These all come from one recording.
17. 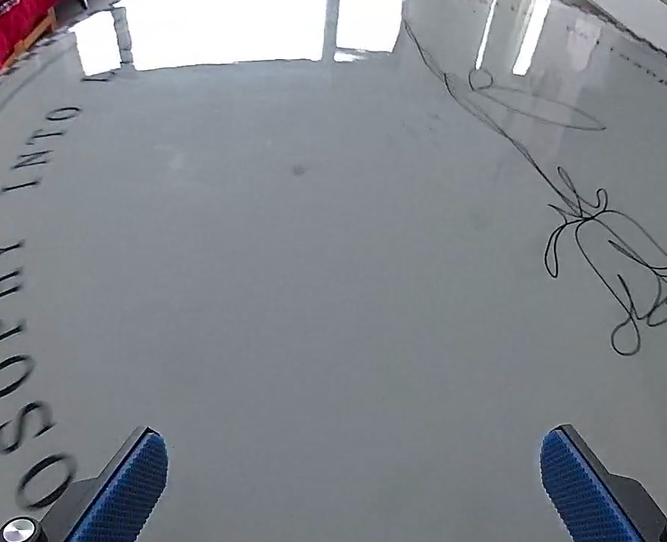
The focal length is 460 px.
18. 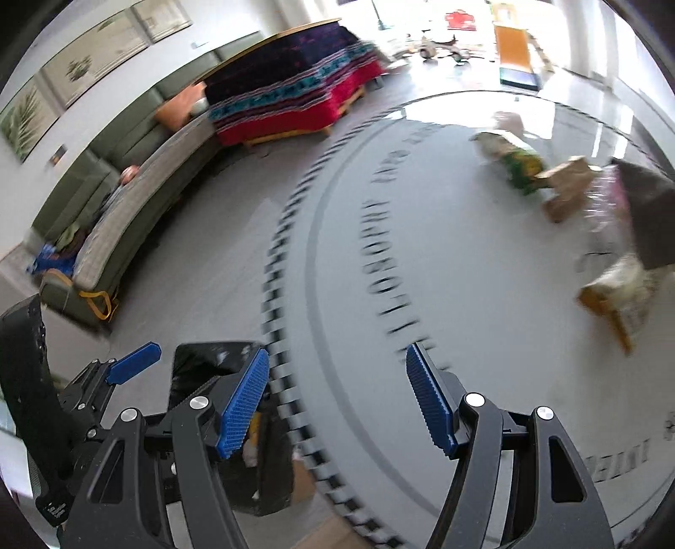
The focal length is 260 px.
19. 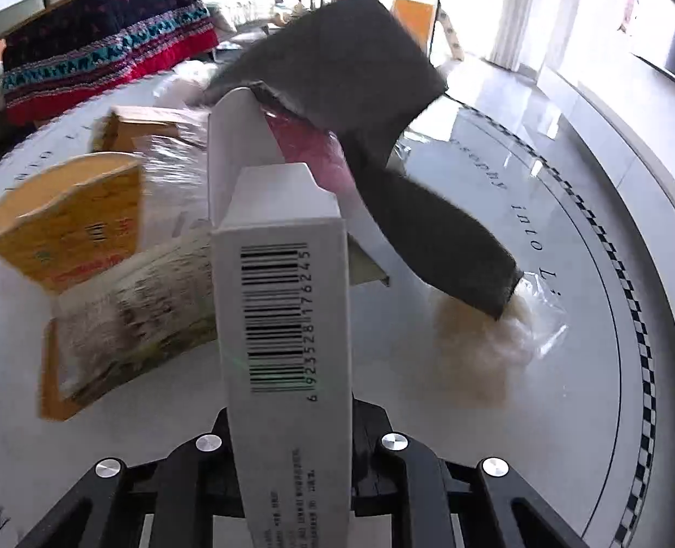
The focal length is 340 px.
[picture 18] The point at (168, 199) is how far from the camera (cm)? 133.6
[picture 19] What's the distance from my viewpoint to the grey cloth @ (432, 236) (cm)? 12.5
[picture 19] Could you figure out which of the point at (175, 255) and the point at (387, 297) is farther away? point at (387, 297)
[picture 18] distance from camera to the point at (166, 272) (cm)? 118.5
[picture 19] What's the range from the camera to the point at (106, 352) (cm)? 11.0
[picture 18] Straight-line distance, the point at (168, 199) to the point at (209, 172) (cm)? 47.7
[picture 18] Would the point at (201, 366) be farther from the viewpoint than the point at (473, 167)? yes
